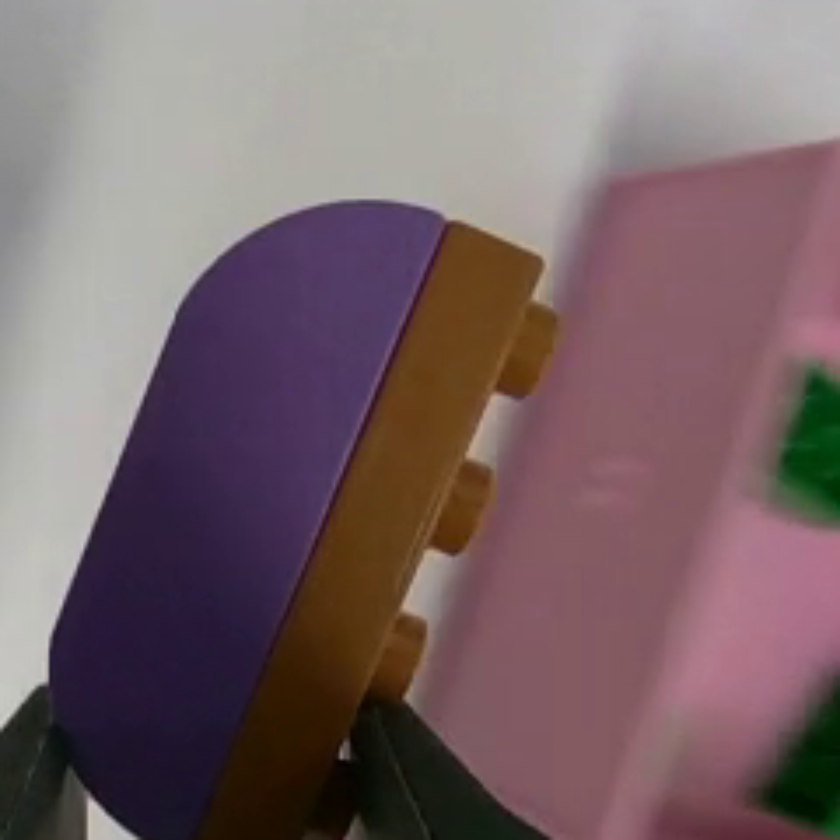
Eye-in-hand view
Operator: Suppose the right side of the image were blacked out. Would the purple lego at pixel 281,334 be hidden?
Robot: no
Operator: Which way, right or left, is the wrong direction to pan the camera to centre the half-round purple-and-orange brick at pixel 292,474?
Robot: right
